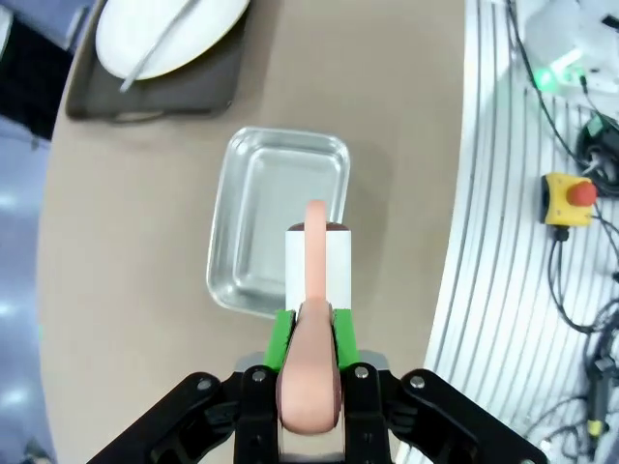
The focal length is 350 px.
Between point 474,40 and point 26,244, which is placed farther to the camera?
point 26,244

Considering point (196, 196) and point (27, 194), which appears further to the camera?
point (27, 194)

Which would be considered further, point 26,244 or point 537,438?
point 26,244

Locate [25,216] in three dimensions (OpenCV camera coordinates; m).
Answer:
(-1.548, -0.118, 1.480)

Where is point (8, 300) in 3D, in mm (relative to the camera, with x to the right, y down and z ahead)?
(-1787, 373, 1518)

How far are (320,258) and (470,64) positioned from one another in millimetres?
512

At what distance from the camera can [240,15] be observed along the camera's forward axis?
14.80 inches

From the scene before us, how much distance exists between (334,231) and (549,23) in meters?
0.554

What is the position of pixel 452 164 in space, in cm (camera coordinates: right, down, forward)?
(16.2, -8.2, 36.8)

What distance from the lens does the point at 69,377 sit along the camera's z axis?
45.5 centimetres

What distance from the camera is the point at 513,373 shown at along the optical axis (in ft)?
1.634

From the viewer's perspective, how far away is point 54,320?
45.5 cm

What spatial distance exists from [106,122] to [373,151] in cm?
37.4

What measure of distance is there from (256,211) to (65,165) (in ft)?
1.079

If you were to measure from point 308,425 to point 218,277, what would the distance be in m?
0.279

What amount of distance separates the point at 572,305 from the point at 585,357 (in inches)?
4.51

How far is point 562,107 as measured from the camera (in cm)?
47.5

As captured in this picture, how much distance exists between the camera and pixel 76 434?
0.460 meters

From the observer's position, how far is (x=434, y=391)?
0.102 metres

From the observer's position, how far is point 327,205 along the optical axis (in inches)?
15.20

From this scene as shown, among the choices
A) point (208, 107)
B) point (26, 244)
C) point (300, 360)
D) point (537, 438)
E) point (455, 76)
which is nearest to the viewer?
point (300, 360)

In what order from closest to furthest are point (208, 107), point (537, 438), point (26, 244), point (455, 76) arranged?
point (455, 76) < point (208, 107) < point (537, 438) < point (26, 244)

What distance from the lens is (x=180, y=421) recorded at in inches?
3.58
